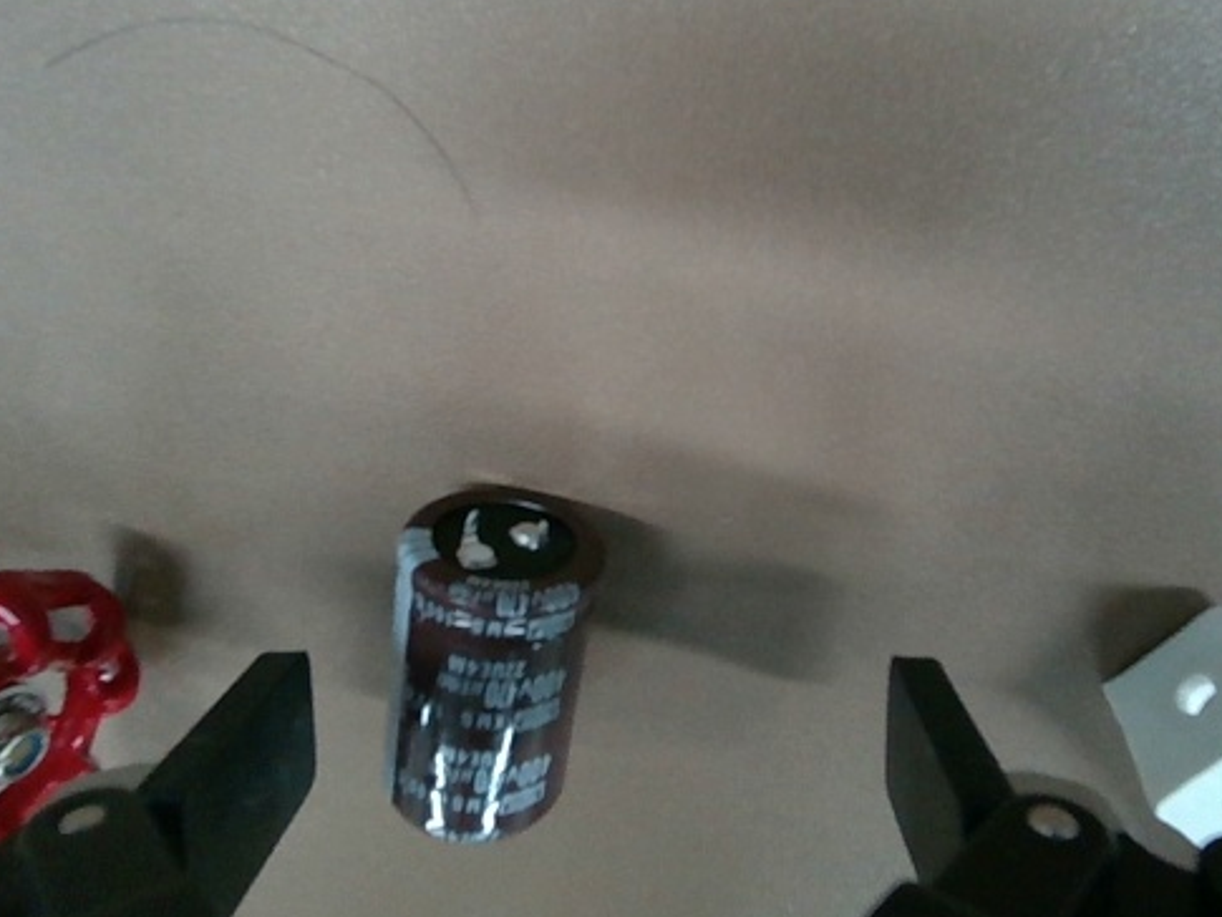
Q: Determine the physical width of the dark electrolytic capacitor. Give it in metres.
A: approximately 0.026 metres
Q: How long is the dark electrolytic capacitor, measured along its longest visible side, in metres?
A: approximately 0.052 metres
Q: Depth estimate for the white clip, please. Give it in metres.
A: approximately 0.140 metres
Q: How far is the dark electrolytic capacitor from where the picture was taken, in metres?
A: approximately 0.140 metres
